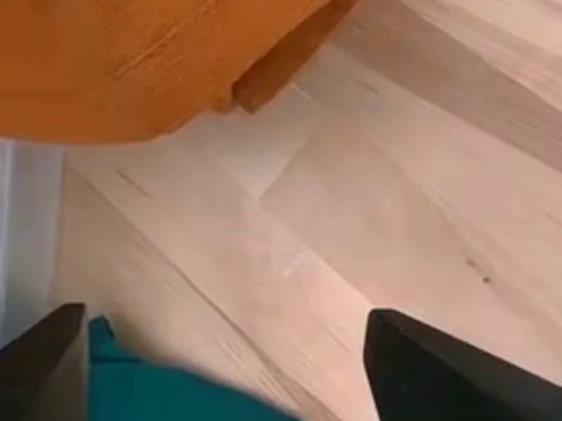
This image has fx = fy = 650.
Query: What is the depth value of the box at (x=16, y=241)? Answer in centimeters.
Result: 25.0 centimeters.
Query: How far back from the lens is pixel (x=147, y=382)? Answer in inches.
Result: 11.0 inches.
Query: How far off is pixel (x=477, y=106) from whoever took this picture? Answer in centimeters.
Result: 24.8 centimeters.
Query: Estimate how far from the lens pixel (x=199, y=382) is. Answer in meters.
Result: 0.278 meters.
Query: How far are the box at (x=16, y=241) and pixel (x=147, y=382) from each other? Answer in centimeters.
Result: 8.6 centimeters.
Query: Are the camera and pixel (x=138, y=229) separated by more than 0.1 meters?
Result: Yep.
